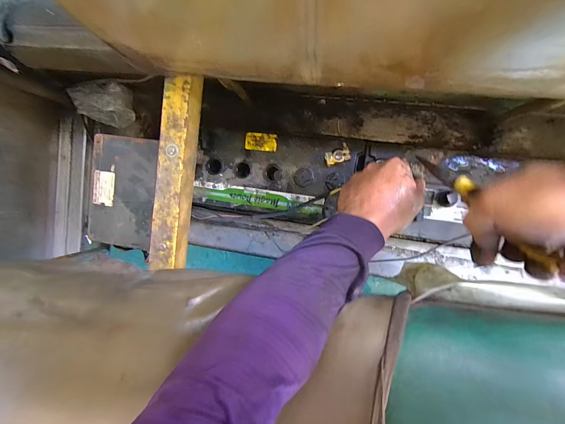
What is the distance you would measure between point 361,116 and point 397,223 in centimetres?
32.3

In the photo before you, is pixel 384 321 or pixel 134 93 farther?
pixel 134 93

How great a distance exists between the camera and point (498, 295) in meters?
0.291

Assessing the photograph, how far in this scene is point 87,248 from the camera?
66.5 cm

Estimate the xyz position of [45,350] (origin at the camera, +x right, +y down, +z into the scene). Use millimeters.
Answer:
(-244, 143, 278)

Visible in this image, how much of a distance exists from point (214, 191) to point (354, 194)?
0.325m

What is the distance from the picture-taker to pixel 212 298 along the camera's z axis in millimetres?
294

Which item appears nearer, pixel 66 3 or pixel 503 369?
pixel 503 369

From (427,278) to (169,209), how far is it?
351 millimetres

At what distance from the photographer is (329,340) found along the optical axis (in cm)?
26.9

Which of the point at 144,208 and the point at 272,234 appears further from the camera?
the point at 272,234

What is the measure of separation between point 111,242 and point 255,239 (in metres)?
0.292

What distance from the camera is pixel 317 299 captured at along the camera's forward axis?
0.804ft

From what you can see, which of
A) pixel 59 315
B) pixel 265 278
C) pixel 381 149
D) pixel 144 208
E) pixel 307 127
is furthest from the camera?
pixel 307 127

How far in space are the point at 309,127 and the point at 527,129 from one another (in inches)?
16.21

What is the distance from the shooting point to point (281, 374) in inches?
8.13

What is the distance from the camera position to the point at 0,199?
56.6 centimetres

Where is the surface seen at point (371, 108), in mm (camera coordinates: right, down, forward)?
(184, -214, 554)

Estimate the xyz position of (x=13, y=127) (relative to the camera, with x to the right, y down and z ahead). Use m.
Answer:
(-0.552, -0.174, 0.553)

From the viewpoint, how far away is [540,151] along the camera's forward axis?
51.2 centimetres

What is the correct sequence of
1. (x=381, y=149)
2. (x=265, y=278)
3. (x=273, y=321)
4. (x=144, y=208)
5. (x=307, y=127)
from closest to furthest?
(x=273, y=321) < (x=265, y=278) < (x=144, y=208) < (x=381, y=149) < (x=307, y=127)

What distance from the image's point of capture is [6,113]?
531mm

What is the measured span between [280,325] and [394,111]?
50.4 cm
